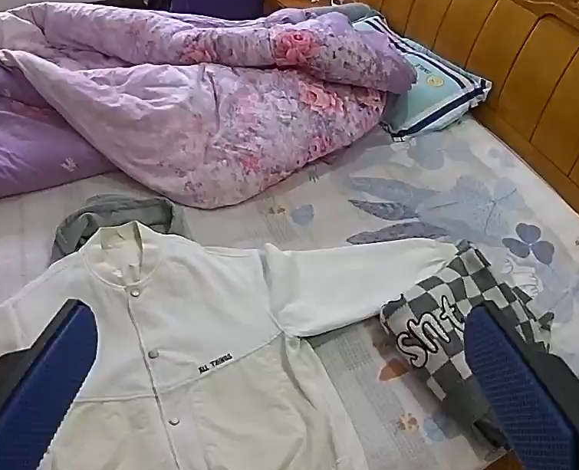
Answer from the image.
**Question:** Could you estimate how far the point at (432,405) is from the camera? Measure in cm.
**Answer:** Estimated at 77.7 cm.

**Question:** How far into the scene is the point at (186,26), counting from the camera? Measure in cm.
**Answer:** 124.4 cm from the camera.

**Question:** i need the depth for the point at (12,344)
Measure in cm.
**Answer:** Looks like 70.8 cm.

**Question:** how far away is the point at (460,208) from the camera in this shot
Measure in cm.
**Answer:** It's roughly 117.4 cm from the lens.

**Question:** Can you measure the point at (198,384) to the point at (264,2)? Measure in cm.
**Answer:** About 203.1 cm.

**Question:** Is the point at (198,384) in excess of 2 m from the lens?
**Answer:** No.

